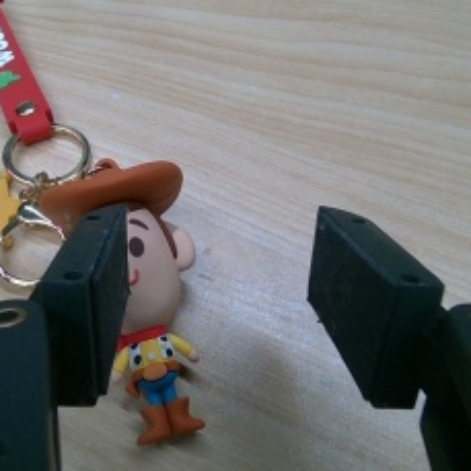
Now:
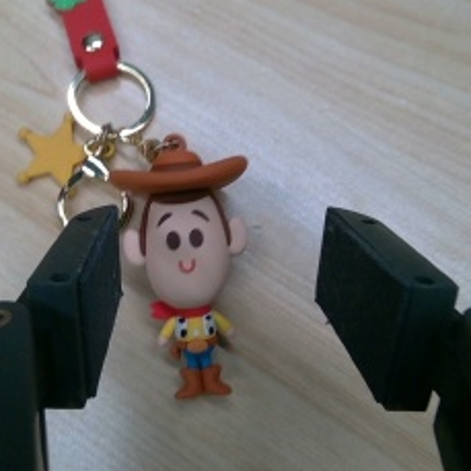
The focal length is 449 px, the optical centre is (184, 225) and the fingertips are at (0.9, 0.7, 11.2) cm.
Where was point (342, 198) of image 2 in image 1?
[286, 210]
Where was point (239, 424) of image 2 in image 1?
out of view
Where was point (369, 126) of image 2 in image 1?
[301, 147]
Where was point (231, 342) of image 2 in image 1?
[194, 370]
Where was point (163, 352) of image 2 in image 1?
[117, 393]
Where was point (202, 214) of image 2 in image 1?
[141, 223]
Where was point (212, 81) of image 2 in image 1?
[144, 129]
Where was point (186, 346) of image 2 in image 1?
[142, 374]
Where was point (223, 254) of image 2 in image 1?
[170, 267]
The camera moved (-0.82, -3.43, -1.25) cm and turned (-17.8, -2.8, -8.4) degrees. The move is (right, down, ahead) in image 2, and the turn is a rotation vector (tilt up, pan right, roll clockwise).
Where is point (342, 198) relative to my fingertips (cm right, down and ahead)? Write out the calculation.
Match in image 1: (286, 210)
Lens distortion: small
Without the rotation = (286, 210) rotated by (17.8, 2.8, 8.4) degrees = (328, 82)
Parallax in y = 82 - 198 = -116 px
Pixels from centre = 82 - 225 = -143 px
Depth = (focal length × move down - pixels from centre × move ahead) / parallax = (449 × (-3.43) - (-143) × (-1.25)) / (-116) = (-1540.07 - 178.75) / (-116) = -1718.82 / (-116) = 14.8 cm
Right of the camera = (x - centre x) × depth / focal length = (342 - 184) × 14.8 / 449 = 5.2 cm
Down from the camera = (y - centre y) × depth / focal length = (198 - 225) × 14.8 / 449 = -0.9 cm
Offset = (right, down, depth) - fingertips = (5.2, -0.9, 14.8) - (0.9, 0.7, 11.2) = (4.3, -1.6, 3.6) cm
Is that point where the fingertips would close? no
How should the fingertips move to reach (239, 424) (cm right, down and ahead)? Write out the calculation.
Match in image 1: out of view, so can't triangulate
Estimated depth ≈ 13.1 cm
Right of the camera = (x - centre x) × depth / focal length = (239 - 184) × 13.1 / 449 = 1.6 cm
Down from the camera = (y - centre y) × depth / focal length = (424 - 225) × 13.1 / 449 = 5.8 cm
Offset = (right, down, depth) - fingertips = (1.6, 5.8, 13.1) - (0.9, 0.7, 11.2) = (0.7, 5.1, 1.9) cm
Is that point where the fingertips would close? no
